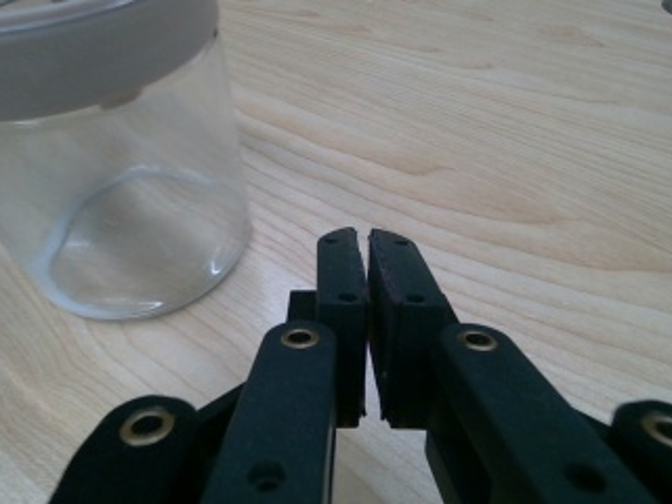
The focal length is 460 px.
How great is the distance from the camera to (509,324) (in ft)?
0.489

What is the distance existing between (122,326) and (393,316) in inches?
4.10

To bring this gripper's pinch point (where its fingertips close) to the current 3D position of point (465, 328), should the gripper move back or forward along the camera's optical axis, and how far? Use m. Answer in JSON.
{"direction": "back", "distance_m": 0.038}

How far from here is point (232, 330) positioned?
14.5 cm

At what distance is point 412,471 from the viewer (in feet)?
0.391

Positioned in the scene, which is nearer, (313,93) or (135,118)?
(135,118)

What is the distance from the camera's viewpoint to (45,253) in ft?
0.397

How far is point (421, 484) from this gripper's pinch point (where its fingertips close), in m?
0.056

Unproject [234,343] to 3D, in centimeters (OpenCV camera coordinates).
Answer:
(-3.2, 2.9, 14.2)

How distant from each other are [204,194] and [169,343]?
0.049 meters

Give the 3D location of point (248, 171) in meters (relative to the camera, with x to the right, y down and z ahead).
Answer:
(-0.038, -0.035, 0.195)

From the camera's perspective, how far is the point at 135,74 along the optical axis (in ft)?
0.302

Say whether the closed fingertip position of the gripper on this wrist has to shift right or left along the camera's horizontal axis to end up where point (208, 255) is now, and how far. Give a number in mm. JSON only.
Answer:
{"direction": "left", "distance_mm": 47}

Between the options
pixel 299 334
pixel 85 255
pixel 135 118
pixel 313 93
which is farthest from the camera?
pixel 313 93

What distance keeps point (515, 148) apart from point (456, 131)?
0.028 metres

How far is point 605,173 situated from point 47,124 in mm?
206

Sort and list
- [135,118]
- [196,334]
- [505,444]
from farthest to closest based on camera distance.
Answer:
[196,334] > [135,118] > [505,444]

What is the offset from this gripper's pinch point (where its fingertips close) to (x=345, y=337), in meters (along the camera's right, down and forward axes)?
(-0.004, 0.008, -0.033)

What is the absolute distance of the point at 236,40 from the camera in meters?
0.271

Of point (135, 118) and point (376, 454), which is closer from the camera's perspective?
point (135, 118)

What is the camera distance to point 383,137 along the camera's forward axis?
21.2cm

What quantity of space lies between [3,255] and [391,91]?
188 millimetres

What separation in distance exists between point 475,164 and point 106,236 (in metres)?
0.151

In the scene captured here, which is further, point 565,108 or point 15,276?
point 565,108

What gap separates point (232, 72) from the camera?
0.248m

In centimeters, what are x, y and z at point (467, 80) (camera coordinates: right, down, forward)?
(7.0, -9.2, 24.6)

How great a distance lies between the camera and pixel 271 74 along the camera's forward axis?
0.811 ft
